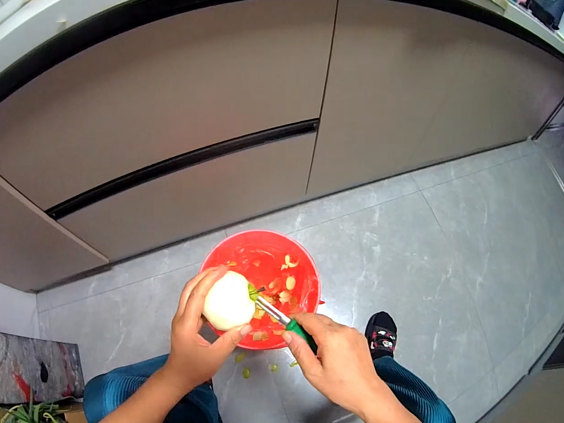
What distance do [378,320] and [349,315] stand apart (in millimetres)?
101

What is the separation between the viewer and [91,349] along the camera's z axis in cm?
73.6

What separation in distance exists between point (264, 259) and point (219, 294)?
1.226ft

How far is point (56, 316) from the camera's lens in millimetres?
787

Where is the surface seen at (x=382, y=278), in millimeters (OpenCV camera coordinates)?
(357, 227, 922)

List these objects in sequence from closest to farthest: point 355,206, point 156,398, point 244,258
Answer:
point 156,398
point 244,258
point 355,206

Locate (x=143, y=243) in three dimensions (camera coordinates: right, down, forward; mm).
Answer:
(-491, 107, 901)

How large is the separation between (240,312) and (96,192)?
445 millimetres

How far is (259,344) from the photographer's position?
1.811 ft

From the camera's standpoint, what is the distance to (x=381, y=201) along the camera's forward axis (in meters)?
1.07

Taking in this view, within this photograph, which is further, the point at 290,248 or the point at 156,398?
the point at 290,248

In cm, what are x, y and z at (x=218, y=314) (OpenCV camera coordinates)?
(-7.3, 12.0, 30.4)

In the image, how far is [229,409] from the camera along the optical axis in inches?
27.10

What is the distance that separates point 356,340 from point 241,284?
0.499 ft

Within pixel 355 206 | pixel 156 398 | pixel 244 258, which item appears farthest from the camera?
pixel 355 206

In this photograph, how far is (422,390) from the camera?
0.38 metres

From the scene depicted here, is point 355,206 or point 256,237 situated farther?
point 355,206

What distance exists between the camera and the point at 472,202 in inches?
44.71

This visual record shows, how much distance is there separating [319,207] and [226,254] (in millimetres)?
494

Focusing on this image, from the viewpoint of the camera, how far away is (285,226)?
984mm

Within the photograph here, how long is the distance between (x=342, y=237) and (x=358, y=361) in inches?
28.62

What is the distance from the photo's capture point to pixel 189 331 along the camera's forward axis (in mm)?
282
